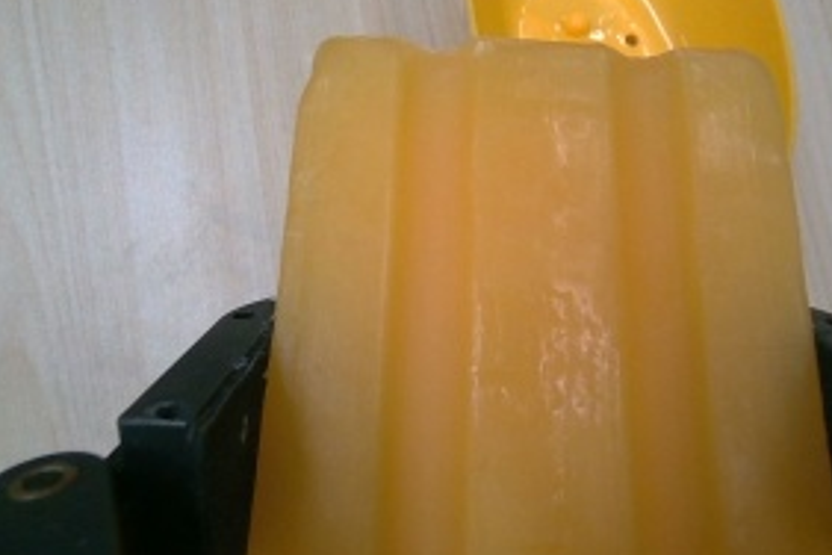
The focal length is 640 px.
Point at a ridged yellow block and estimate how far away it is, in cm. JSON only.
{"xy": [547, 470], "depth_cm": 7.2}
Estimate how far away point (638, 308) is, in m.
0.077
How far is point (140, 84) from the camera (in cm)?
20.6
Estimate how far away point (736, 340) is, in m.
0.076
